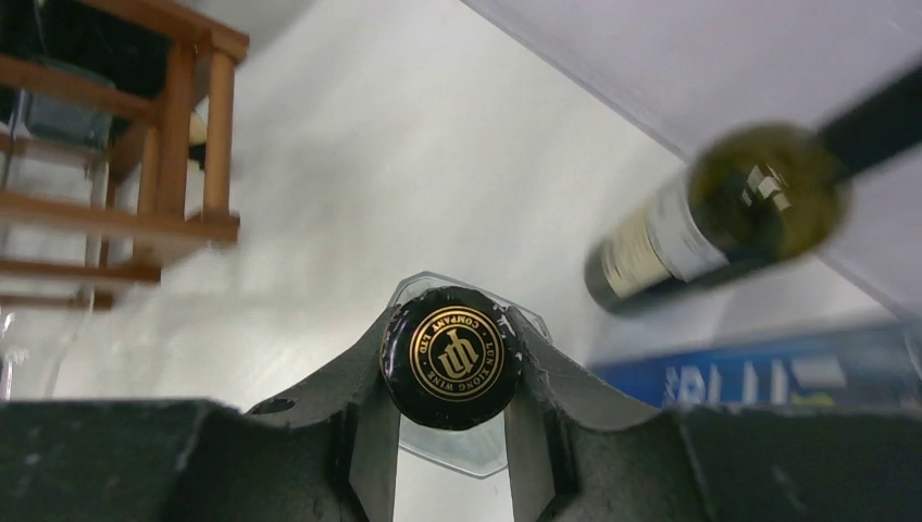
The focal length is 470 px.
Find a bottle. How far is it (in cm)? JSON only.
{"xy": [754, 207], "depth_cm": 22.0}
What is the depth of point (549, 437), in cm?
7.4
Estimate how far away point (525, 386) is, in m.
0.098
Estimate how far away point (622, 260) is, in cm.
32.5
